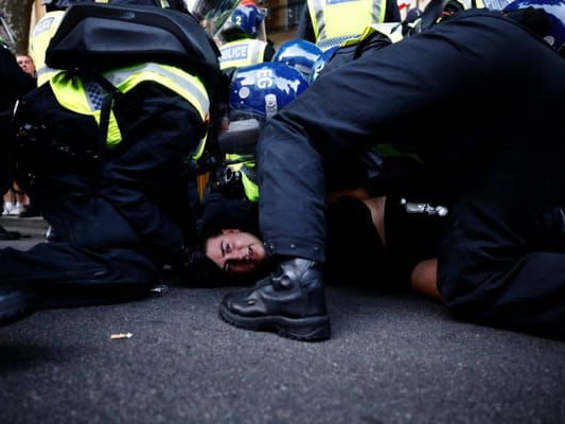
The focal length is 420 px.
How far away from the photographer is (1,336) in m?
0.89

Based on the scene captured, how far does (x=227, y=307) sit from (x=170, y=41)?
0.82 m

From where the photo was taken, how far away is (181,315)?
1116mm

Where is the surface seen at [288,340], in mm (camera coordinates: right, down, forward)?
(14, 288, 930)

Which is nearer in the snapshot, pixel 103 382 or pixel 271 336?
pixel 103 382

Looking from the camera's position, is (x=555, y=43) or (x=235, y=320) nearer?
(x=235, y=320)

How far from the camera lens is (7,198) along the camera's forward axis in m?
5.20

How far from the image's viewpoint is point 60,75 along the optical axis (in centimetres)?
134

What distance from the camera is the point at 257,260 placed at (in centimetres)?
157

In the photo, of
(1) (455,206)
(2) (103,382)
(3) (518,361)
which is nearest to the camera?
(2) (103,382)

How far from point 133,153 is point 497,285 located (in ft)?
3.56

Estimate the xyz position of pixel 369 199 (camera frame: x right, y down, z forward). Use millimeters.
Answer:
(316, -44, 1526)

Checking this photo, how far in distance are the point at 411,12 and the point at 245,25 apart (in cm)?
136

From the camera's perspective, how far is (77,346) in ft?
2.76

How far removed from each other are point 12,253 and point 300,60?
158cm

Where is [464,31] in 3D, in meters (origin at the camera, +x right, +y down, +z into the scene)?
(0.42, -0.41, 0.96)

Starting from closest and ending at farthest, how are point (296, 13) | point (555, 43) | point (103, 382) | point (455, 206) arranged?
point (103, 382), point (455, 206), point (555, 43), point (296, 13)

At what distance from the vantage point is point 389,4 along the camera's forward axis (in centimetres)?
235

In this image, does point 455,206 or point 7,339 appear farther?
point 455,206

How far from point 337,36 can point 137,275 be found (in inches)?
70.4

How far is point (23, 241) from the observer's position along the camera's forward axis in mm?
2828

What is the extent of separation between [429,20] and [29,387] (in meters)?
1.22

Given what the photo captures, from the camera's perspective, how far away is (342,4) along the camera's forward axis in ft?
7.55
